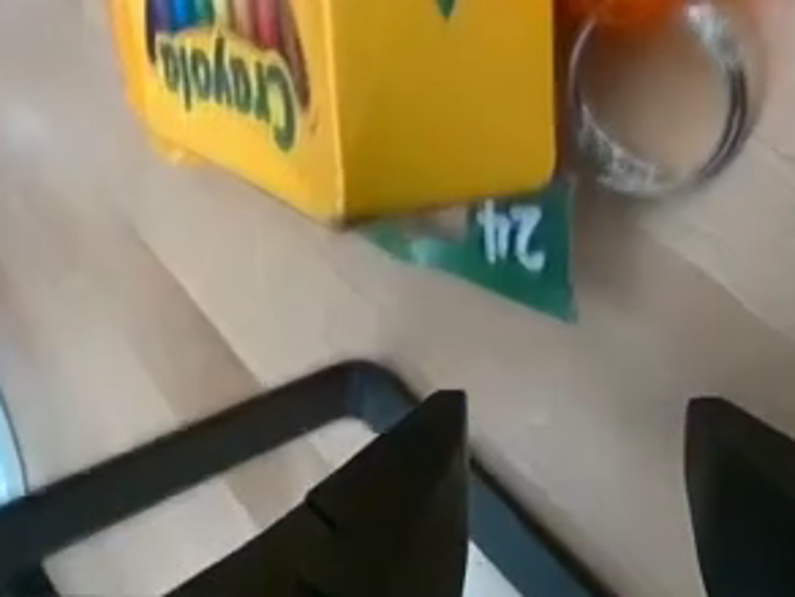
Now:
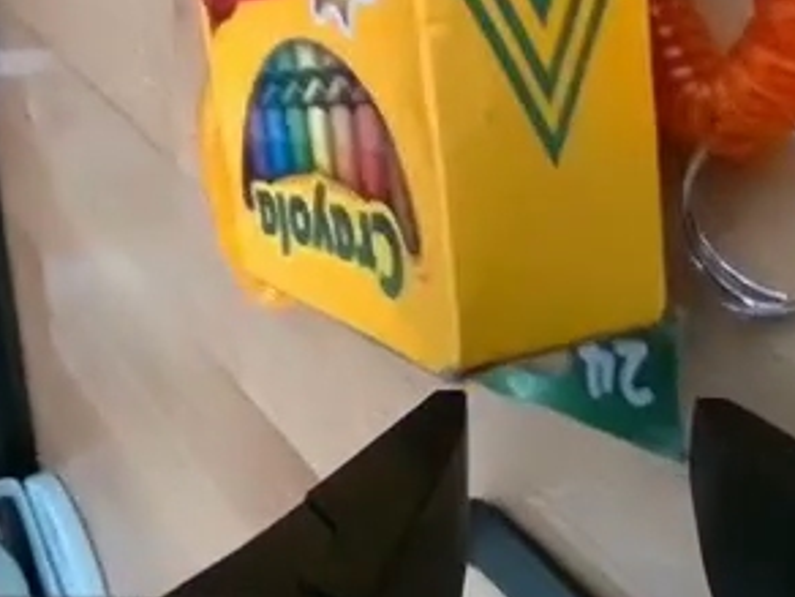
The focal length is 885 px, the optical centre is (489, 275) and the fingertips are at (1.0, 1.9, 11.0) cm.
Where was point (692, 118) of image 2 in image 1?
out of view
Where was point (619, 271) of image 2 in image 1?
[508, 129]
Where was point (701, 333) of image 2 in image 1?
[585, 202]
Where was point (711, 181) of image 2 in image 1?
[602, 59]
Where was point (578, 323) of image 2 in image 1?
[466, 179]
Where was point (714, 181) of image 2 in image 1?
[604, 59]
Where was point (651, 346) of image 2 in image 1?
[544, 212]
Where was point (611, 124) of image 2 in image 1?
out of view
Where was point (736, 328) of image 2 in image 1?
[610, 200]
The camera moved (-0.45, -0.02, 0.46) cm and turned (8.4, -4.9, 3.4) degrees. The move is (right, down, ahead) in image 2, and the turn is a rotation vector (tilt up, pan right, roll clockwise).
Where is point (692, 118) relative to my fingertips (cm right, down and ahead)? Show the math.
Match in image 1: out of view, so can't triangulate
Depth by eye: about 9.5 cm
Right of the camera = (x - centre x) * depth / focal length = (692 - 489) * 9.5 / 885 = 2.2 cm
Down from the camera = (y - centre y) * depth / focal length = (118 - 275) * 9.5 / 885 = -1.7 cm
From the fingertips = (right, down, depth) - fingertips = (2.2, -1.7, 9.5) - (1.0, 1.9, 11.0) = (1.2, -3.6, -1.5) cm
If I closed now, would that point be between the fingertips? no
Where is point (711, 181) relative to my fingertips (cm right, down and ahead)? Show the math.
Match in image 1: (602, 59)
Lens distortion: small
With the camera's turn undone = (602, 59) rotated by (-8.4, 4.9, -3.4) degrees = (667, 182)
Shift in x = 667 - 711 = -44 px
Pixels from centre = 667 - 489 = 178 px
Depth = (focal length * move right - pixels from centre * move ahead) / shift = (885 * (-0.45) - 178 * 0.46) / (-44) = (-398.25 - 81.88) / (-44) = -480.13 / (-44) = 10.9 cm
Right of the camera = (x - centre x) * depth / focal length = (711 - 489) * 10.9 / 885 = 2.7 cm
Down from the camera = (y - centre y) * depth / focal length = (181 - 275) * 10.9 / 885 = -1.2 cm
From the fingertips = (right, down, depth) - fingertips = (2.7, -1.2, 10.9) - (1.0, 1.9, 11.0) = (1.7, -3.1, -0.1) cm
If I closed now, would that point be between the fingertips? no
